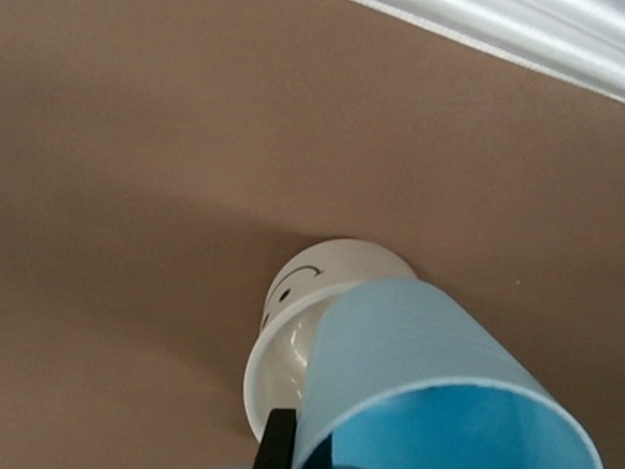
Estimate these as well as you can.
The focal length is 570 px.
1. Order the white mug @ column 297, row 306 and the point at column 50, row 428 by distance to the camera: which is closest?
the white mug @ column 297, row 306
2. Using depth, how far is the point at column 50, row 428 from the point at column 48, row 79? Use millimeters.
190 millimeters
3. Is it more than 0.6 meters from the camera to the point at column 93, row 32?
nope
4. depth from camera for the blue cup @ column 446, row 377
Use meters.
0.117 meters
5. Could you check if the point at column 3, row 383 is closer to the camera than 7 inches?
nope
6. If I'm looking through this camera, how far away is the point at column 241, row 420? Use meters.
0.320 meters
